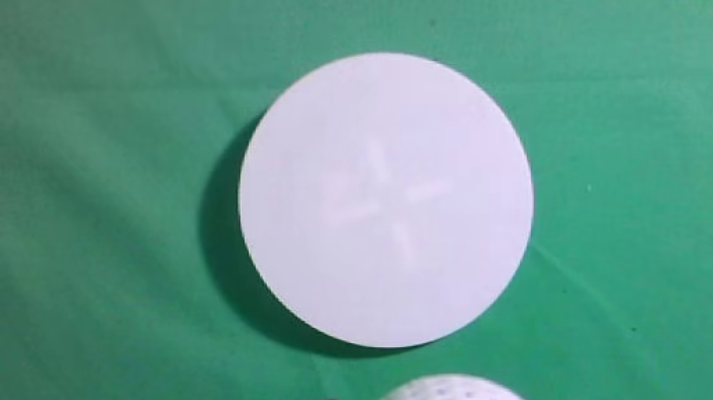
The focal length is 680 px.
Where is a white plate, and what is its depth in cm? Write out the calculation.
Position in the image: (387, 193)
Edge pixels: (282, 95), (490, 304)
Span in pixels = √((490 - 282)² + (304 - 95)²) = 295 px
True span ≈ 11.7 cm
Distance = focal length × true span / span in pixels = 680 × 11.7 / 295 = 27.0 cm
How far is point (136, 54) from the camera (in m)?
0.29
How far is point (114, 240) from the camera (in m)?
0.29
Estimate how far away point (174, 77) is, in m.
0.29
